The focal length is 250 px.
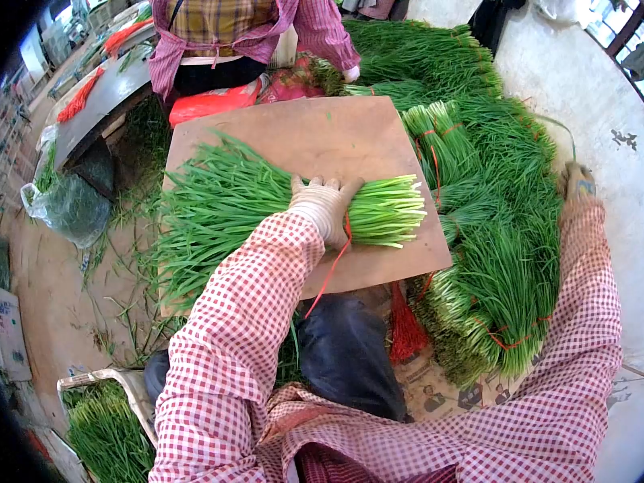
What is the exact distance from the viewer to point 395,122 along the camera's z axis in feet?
1.80

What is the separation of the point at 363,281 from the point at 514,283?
20.88 inches

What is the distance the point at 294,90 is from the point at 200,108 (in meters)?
0.62

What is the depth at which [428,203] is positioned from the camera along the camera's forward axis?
49.2 cm

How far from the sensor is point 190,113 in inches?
25.15

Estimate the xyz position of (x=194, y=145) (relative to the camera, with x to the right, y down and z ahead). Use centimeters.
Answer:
(-31.3, -22.5, 50.4)

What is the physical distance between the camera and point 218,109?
2.137 feet

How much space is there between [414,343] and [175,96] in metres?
1.26

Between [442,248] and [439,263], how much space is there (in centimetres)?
3.5

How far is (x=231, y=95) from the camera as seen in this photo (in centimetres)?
66.6

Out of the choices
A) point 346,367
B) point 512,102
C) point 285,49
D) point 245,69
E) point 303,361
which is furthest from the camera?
point 245,69

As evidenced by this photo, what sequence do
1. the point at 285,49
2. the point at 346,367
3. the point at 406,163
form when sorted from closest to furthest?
the point at 346,367, the point at 406,163, the point at 285,49

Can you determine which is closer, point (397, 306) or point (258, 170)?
point (258, 170)

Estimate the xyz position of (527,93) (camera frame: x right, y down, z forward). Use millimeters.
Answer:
(1094, -812, 803)

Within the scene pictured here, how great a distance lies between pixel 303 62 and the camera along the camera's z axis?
1.16m

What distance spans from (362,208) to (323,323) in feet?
0.64

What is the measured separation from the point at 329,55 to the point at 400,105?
0.38m

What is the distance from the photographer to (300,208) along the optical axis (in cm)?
34.9

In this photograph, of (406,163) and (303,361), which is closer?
(303,361)

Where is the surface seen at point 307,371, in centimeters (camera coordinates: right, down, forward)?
(-3.1, 23.3, 39.9)

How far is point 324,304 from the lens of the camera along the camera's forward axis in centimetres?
39.6

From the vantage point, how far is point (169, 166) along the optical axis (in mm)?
498

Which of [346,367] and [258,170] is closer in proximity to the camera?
[346,367]
